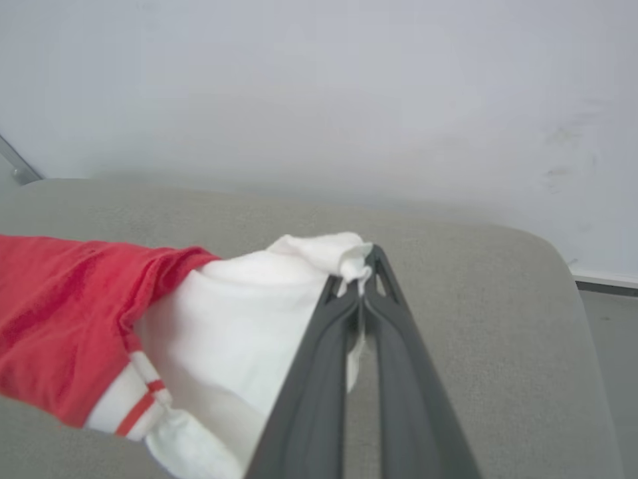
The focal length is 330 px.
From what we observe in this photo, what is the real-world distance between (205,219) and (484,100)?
0.518 metres

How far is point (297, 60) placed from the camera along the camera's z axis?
544 millimetres

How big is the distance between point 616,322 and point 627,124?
0.503m

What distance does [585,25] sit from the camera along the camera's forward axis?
1.272 feet

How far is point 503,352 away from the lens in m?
0.379

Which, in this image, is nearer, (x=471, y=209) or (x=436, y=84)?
(x=436, y=84)

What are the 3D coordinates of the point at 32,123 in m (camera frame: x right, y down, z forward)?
(-0.703, -0.286, 0.841)

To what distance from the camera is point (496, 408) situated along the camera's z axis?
34.3cm

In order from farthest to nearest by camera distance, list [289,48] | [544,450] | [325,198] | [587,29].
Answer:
[325,198] > [289,48] > [587,29] > [544,450]

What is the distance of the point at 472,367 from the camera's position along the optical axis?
37.3cm

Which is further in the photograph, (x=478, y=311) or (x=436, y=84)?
(x=436, y=84)

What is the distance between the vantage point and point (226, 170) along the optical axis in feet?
2.584

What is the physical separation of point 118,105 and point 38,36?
0.174m

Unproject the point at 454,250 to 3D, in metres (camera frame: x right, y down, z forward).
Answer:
(0.215, 0.017, 0.490)

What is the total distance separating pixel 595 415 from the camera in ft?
1.081

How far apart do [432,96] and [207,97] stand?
42.9 centimetres

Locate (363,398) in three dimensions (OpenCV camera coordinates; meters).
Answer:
(0.049, 0.175, 0.352)

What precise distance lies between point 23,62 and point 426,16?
2.667ft

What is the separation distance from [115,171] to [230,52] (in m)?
0.526

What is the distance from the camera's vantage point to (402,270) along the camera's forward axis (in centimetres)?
47.0

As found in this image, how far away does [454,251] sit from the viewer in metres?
0.488

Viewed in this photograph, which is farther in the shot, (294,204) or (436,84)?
(294,204)

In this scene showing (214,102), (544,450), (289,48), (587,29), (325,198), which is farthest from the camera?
(325,198)
